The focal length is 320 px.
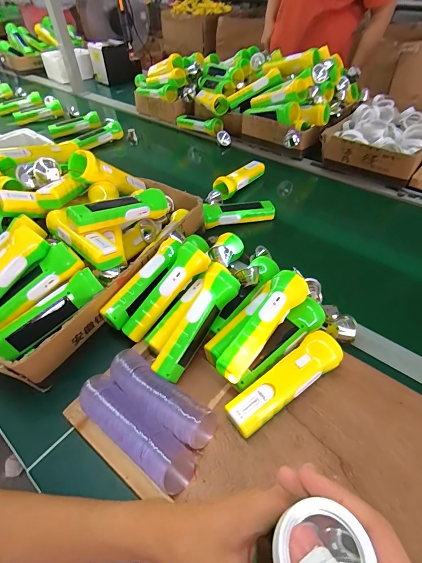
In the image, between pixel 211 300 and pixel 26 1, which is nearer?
pixel 211 300

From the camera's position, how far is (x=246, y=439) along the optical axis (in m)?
0.38

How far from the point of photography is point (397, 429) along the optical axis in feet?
1.26

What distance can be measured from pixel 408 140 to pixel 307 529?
0.86m

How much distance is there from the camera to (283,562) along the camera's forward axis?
17.0 centimetres

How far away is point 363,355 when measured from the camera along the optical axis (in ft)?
1.48

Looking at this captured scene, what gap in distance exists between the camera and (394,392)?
41.6 cm

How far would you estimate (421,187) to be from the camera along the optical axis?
2.476 ft

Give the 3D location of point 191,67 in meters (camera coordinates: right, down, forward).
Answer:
(-0.063, -0.702, 1.047)

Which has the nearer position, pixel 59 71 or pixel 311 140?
pixel 311 140

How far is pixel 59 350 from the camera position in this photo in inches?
16.69

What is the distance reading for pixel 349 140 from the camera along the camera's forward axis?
0.75m

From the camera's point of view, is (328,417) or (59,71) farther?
(59,71)

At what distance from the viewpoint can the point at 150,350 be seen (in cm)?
46.5

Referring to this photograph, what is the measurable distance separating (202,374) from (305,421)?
14.4 centimetres

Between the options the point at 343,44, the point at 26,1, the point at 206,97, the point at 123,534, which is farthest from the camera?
the point at 26,1

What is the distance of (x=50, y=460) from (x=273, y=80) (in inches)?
40.22

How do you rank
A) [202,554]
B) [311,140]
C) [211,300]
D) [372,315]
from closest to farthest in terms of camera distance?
[202,554], [211,300], [372,315], [311,140]

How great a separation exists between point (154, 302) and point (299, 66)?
2.723ft

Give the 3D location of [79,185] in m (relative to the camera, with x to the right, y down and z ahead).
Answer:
(-0.228, -0.167, 0.554)

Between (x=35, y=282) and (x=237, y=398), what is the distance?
0.31 meters

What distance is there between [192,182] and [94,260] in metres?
0.74

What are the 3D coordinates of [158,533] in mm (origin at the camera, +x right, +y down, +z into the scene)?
(-42, 199, 253)
